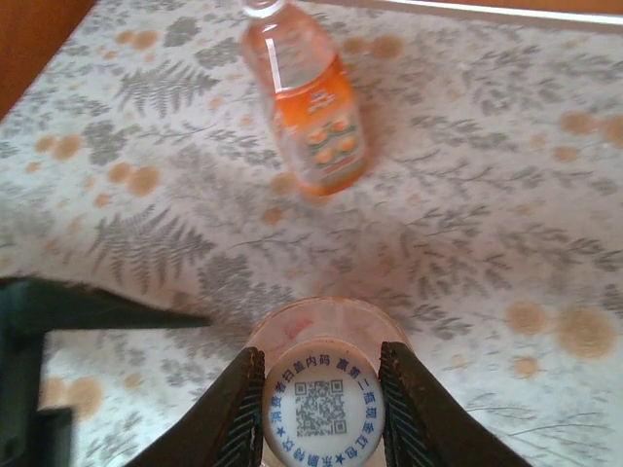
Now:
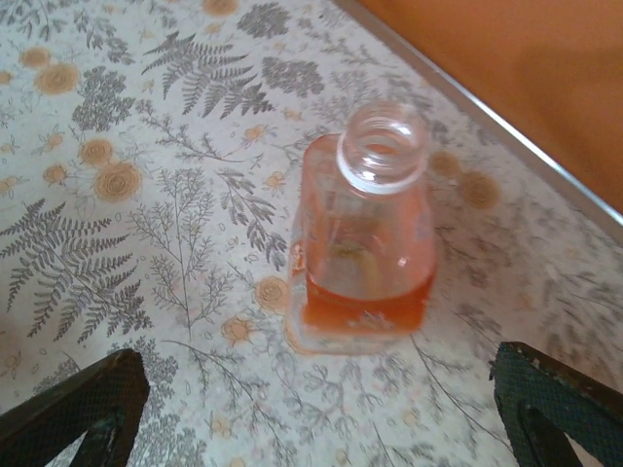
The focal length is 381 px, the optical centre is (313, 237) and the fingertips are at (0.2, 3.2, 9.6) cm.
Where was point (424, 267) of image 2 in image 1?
[328, 49]
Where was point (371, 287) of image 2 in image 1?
[306, 77]
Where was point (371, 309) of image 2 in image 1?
[314, 89]
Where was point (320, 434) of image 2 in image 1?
[359, 241]
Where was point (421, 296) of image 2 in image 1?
[338, 69]
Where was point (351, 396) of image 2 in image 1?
[368, 210]
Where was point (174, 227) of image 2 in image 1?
[196, 184]
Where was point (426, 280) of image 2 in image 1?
[334, 57]
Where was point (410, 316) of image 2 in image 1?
[341, 86]
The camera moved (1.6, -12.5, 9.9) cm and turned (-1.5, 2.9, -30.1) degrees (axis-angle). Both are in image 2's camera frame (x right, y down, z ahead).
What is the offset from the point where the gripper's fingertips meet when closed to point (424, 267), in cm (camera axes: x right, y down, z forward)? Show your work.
In image 1: (328, 49)
Lens distortion: small
Without the rotation = (328, 49) rotated by (1.5, -2.9, 30.1) degrees = (405, 67)
Shift in y = 67 − 267 = -200 px
Pixels from centre = 67 − 237 = -170 px
Depth = (focal length × move down − pixels from centre × move ahead) ÷ shift = (381 × (-12.5) − (-170) × 9.9) ÷ (-200) = (-4762.5 − (-1683)) ÷ (-200) = -3079.5 ÷ (-200) = 15.4 cm
Right of the camera = (x − centre x) × depth ÷ focal length = (424 − 313) × 15.4 ÷ 381 = 4.5 cm
Down from the camera = (y − centre y) × depth ÷ focal length = (267 − 237) × 15.4 ÷ 381 = 1.2 cm
From the fingertips = (right, down, depth) − fingertips = (4.5, 1.2, 15.4) − (0.2, 3.2, 9.6) = (4.3, -2.0, 5.8) cm
Between the fingers? no
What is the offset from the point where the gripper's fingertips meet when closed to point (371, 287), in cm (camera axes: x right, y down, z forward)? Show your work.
In image 1: (306, 77)
Lens distortion: small
Without the rotation = (306, 77) rotated by (1.5, -2.9, 30.1) degrees = (372, 79)
Shift in y = 79 − 287 = -208 px
Pixels from centre = 79 − 237 = -158 px
Depth = (focal length × move down − pixels from centre × move ahead) ÷ shift = (381 × (-12.5) − (-158) × 9.9) ÷ (-208) = (-4762.5 − (-1564.2)) ÷ (-208) = -3198.3 ÷ (-208) = 15.4 cm
Right of the camera = (x − centre x) × depth ÷ focal length = (371 − 313) × 15.4 ÷ 381 = 2.3 cm
Down from the camera = (y − centre y) × depth ÷ focal length = (287 − 237) × 15.4 ÷ 381 = 2.0 cm
From the fingertips = (right, down, depth) − fingertips = (2.3, 2.0, 15.4) − (0.2, 3.2, 9.6) = (2.1, -1.2, 5.8) cm
Between the fingers? no
